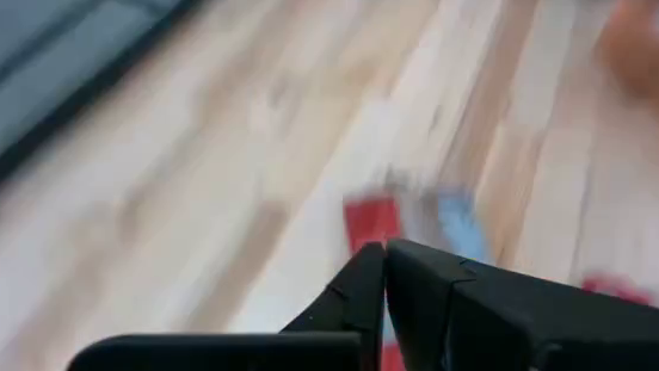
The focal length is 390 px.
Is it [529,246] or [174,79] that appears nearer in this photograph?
[529,246]

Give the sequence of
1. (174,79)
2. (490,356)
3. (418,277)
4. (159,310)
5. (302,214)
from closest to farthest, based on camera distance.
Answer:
1. (490,356)
2. (418,277)
3. (159,310)
4. (302,214)
5. (174,79)

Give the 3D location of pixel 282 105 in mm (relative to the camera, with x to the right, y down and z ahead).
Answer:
(-50, -85, 416)

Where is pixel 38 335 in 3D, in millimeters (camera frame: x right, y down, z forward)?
(-210, 109, 284)

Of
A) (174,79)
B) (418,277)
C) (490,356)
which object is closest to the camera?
(490,356)

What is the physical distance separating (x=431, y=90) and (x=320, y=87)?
0.123 meters

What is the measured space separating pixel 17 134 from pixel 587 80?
618mm

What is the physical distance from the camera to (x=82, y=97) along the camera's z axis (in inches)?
16.66

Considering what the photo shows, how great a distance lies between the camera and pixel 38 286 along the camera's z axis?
0.305 meters

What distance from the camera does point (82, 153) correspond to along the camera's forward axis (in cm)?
38.2

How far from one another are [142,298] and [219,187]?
0.367 ft

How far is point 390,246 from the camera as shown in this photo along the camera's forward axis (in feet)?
0.321

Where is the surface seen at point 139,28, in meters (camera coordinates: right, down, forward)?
(-0.243, -0.202, 0.505)

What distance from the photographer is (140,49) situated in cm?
46.6

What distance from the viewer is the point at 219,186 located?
361 mm

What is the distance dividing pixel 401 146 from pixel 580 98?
8.52 inches

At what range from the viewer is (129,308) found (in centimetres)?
29.7

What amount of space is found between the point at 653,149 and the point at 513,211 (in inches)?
6.93

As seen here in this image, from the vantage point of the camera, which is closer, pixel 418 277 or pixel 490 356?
pixel 490 356

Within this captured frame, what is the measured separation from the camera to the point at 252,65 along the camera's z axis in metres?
0.449

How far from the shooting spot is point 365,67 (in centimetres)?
44.6

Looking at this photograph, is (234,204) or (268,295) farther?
(234,204)

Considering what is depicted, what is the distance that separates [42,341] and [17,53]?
14.98 inches
